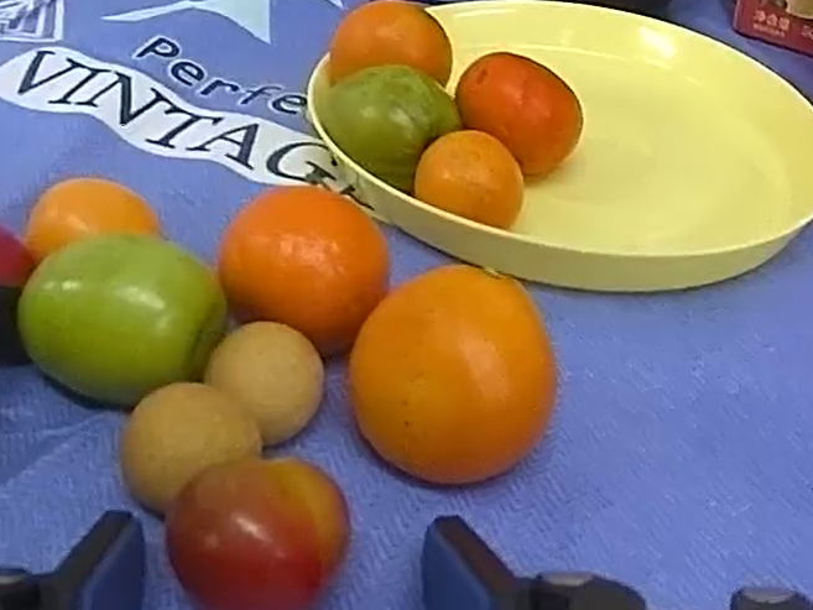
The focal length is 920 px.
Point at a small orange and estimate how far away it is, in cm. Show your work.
Position in the image: (470, 177)
Edge pixels: (421, 157), (523, 191)
Span in pixels = sqrt((523 - 421)^2 + (191 - 157)^2) = 108 px
Actual span: about 3.0 cm
Depth = focal length * actual span / span in pixels = 920 * 3.0 / 108 = 25.6 cm
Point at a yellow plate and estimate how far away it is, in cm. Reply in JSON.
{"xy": [698, 166], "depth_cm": 29.4}
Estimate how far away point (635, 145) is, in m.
0.30
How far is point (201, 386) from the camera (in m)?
0.17
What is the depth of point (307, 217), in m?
0.21
